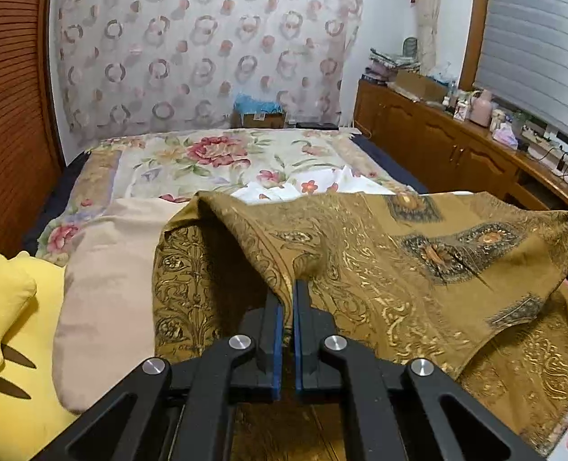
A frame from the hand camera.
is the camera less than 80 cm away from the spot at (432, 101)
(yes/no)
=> No.
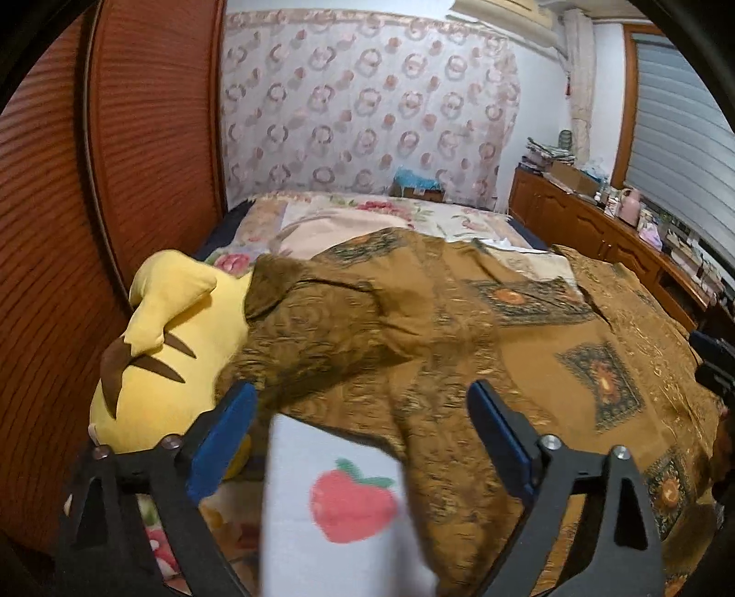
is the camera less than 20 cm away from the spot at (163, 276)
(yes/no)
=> No.
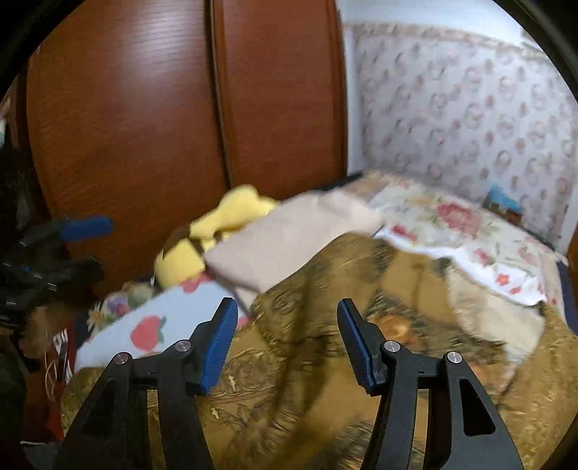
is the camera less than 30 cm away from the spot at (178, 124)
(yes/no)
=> No.
